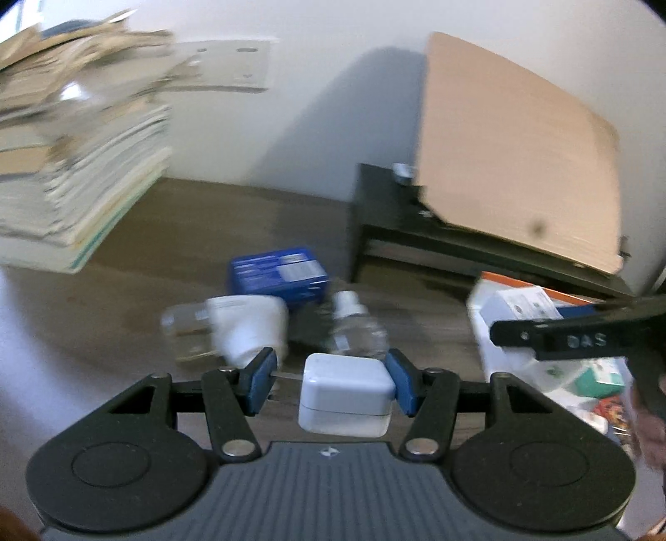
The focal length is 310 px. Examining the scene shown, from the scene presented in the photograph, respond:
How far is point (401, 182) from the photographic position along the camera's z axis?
1.294ft

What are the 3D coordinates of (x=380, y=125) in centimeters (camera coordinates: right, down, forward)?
(7.5, -24.4, 43.0)

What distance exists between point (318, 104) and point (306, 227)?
0.196 metres

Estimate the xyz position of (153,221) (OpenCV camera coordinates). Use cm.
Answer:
(-24.7, -8.7, 37.5)

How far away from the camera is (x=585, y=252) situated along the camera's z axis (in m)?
0.331

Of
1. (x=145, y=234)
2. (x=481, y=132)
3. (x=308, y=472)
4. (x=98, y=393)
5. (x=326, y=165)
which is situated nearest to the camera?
(x=308, y=472)

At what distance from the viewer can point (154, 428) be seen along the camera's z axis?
0.060 metres

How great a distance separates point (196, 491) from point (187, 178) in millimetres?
562

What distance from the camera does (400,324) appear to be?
0.311m

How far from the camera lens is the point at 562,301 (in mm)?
330

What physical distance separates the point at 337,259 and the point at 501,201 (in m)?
0.216

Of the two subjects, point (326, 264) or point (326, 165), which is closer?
point (326, 264)

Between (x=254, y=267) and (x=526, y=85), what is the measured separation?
44.1 centimetres

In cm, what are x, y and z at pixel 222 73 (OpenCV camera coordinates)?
(-17.0, -32.8, 38.1)

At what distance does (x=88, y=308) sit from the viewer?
0.801 feet

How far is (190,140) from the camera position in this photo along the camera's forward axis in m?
0.454

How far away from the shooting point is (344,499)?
0.045 meters

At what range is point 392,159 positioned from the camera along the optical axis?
0.463m

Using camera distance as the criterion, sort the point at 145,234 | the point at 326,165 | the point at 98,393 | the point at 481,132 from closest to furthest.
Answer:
1. the point at 98,393
2. the point at 481,132
3. the point at 145,234
4. the point at 326,165

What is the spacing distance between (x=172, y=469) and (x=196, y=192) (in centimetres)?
48.6

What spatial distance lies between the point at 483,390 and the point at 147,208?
47.4 centimetres

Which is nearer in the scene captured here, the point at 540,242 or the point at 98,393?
the point at 98,393
